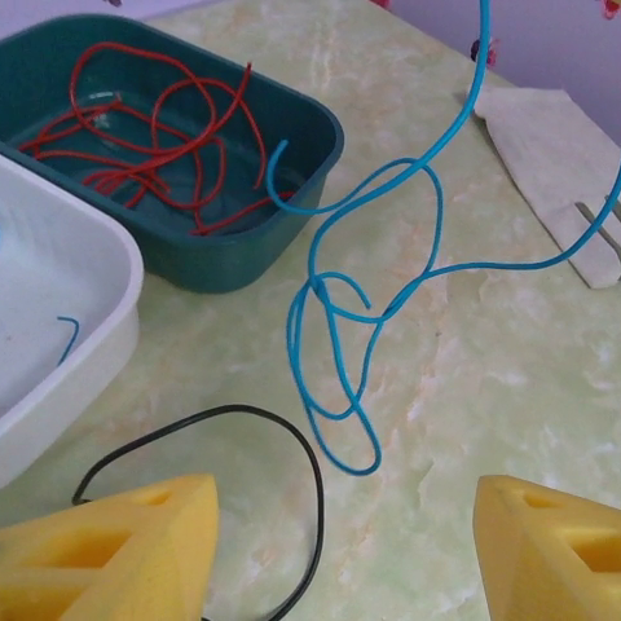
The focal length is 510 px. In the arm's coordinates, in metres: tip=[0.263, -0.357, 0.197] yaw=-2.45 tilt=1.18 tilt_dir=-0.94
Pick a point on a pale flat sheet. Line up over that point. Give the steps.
Pale flat sheet: pixel (573, 170)
Where the gripper would land: (284, 609)
Error right in the picture ≈ 0.230 m
Error up in the picture ≈ 0.353 m
Picture right, in the arm's axes = (cos(yaw), sin(yaw)) = (cos(-2.45), sin(-2.45)) = (-0.770, -0.638)
Picture up, in the arm's axes = (-sin(yaw), cos(yaw)) = (0.638, -0.770)
Move = error right × picture right + error up × picture up = 0.230 × (-0.770, -0.638) + 0.353 × (0.638, -0.770) = (0.048, -0.419) m
Target = tip + move = (0.263, -0.357) + (0.048, -0.419) = (0.311, -0.776) m
Distance to move = √(0.048² + (-0.419)²) = 0.422 m
Lined up before the move (within 0.02 m)? 0.422 ≥ 0.02, so no
